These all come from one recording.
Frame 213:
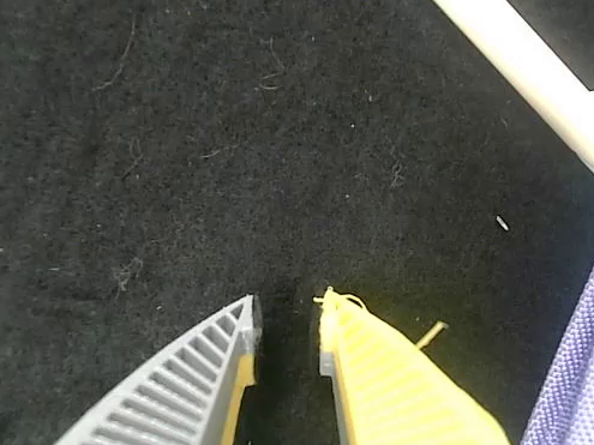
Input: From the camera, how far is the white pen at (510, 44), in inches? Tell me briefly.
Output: 5.3 inches.
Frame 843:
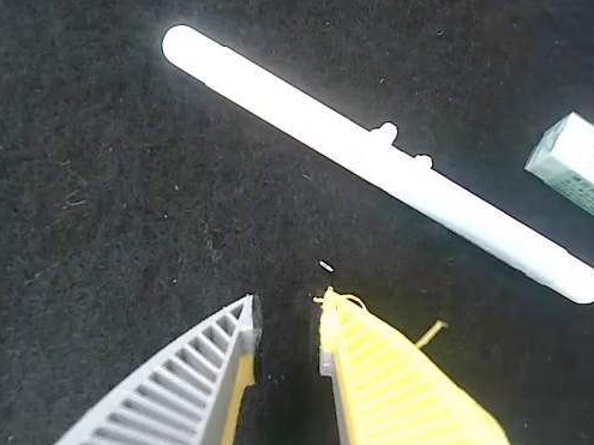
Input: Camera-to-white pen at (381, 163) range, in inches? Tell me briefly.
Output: The depth is 5.9 inches.
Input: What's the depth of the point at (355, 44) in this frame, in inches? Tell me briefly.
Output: It's roughly 6.6 inches from the lens.
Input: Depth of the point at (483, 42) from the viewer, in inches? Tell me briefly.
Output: Maybe 6.8 inches.
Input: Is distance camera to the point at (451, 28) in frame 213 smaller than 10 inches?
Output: yes
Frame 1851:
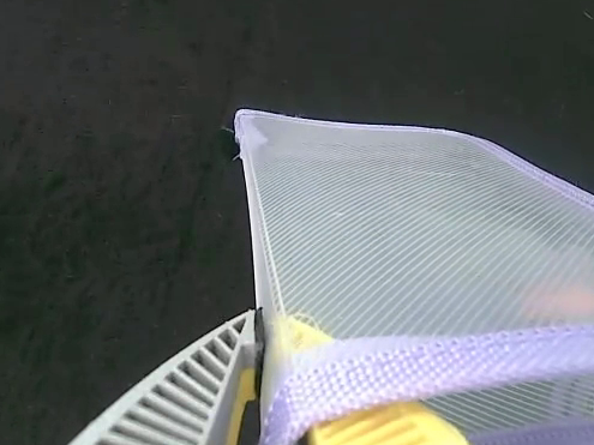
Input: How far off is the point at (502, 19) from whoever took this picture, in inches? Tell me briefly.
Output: That's 12.4 inches.
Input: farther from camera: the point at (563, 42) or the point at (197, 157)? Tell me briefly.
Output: The point at (563, 42) is further.
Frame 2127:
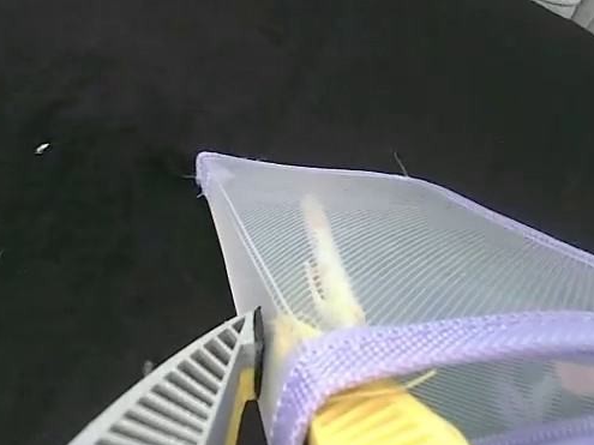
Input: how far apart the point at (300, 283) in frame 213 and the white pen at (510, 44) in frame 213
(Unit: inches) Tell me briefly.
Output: About 3.1 inches, straight-line.
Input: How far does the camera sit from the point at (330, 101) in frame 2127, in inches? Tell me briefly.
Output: Estimated at 12.4 inches.
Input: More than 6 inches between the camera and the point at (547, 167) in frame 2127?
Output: yes
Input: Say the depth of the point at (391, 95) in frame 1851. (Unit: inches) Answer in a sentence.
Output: The camera is 11.5 inches from the point at (391, 95) in frame 1851.
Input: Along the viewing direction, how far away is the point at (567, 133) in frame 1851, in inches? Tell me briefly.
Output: Maybe 11.5 inches.
